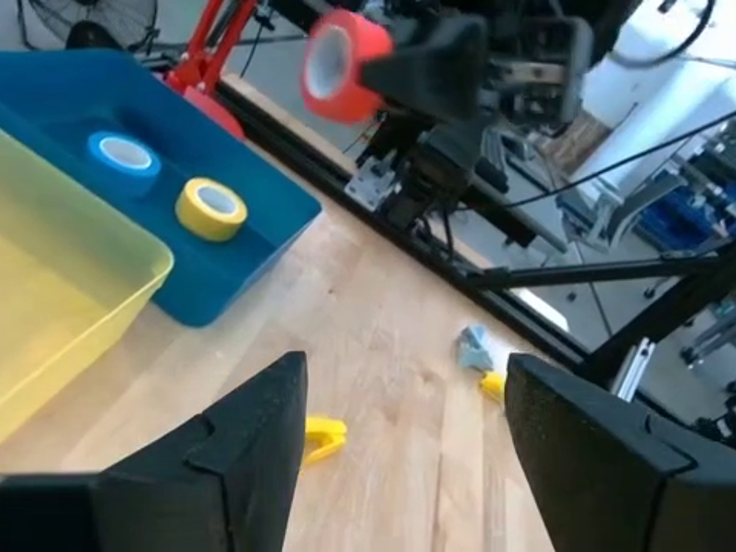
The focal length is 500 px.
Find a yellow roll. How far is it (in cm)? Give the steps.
Location: (210, 209)
Edges: (180, 195), (241, 226)
Apparent span = √((241 − 180)² + (226 − 195)²) = 68 px
Real span ≈ 6.0 cm
Distance = focal length × real span ÷ apparent span = 500 × 6.0 ÷ 68 = 44.1 cm
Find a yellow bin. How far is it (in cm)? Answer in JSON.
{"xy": [13, 273], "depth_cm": 32.0}
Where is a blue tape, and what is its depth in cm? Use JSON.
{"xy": [143, 167], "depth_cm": 43.3}
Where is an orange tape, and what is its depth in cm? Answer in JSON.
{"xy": [350, 40], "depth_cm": 28.2}
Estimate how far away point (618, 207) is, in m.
3.56
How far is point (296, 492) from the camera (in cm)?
32.4
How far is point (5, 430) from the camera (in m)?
0.24
